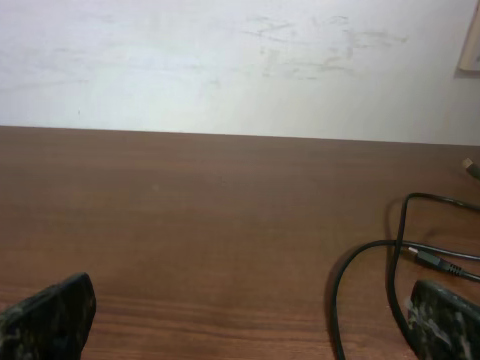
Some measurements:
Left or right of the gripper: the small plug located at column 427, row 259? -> Confirmed: right.
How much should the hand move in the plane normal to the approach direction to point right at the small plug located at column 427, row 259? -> It's 18cm to the right and 15cm down in the gripper's frame.
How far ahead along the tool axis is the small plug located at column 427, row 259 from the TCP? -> About 20cm along the axis.
